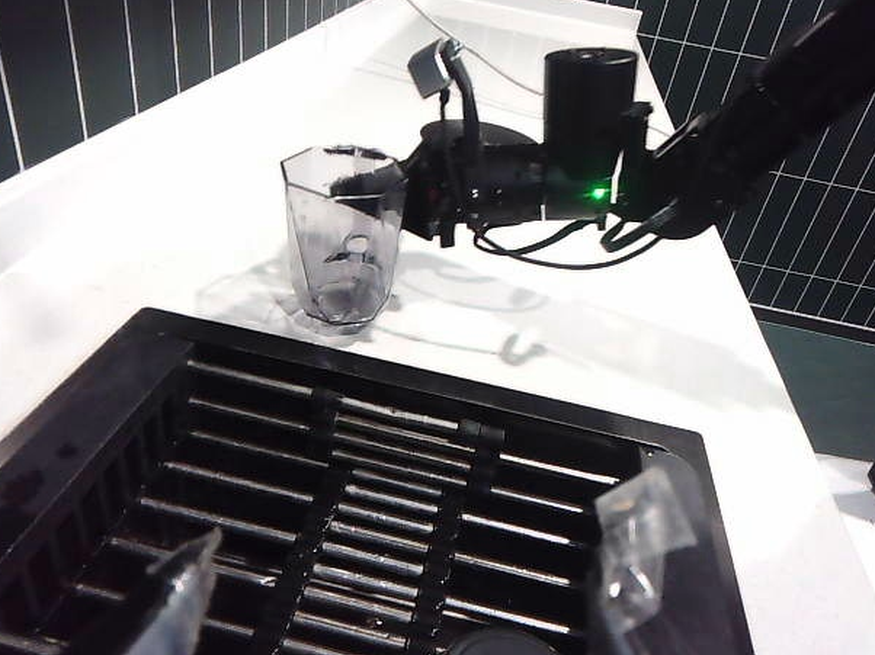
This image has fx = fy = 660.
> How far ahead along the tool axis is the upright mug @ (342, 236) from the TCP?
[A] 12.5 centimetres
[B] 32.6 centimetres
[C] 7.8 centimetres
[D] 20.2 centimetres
B
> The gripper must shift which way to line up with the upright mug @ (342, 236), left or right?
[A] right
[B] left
B
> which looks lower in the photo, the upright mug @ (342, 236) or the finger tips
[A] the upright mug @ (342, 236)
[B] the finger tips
B
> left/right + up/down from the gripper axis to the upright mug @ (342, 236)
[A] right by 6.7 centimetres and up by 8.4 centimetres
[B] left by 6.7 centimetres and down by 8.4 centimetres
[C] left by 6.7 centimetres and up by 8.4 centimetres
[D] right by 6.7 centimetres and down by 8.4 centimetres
B
